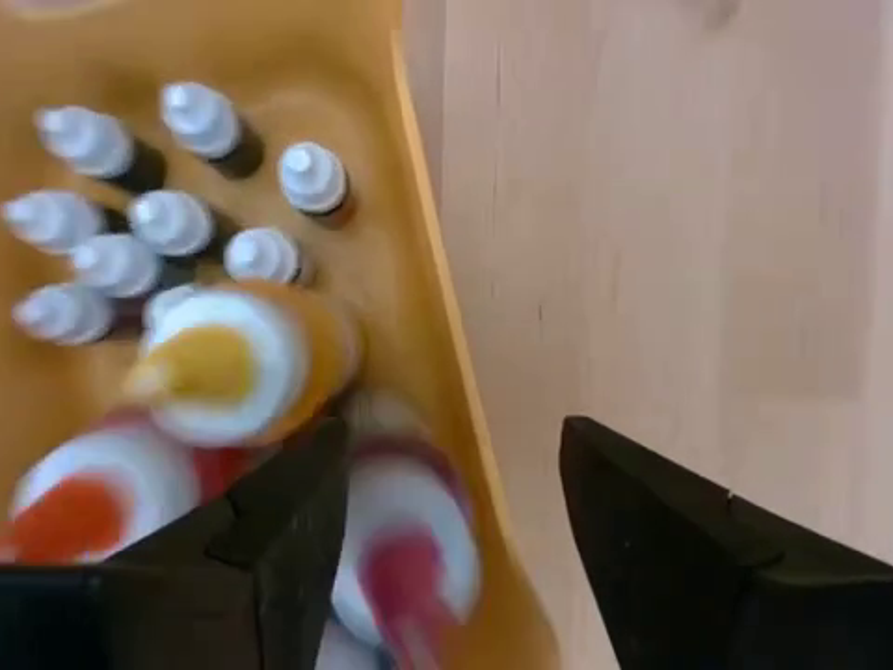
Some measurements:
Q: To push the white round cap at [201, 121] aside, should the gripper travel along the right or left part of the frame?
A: left
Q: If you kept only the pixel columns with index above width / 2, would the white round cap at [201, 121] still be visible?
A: no
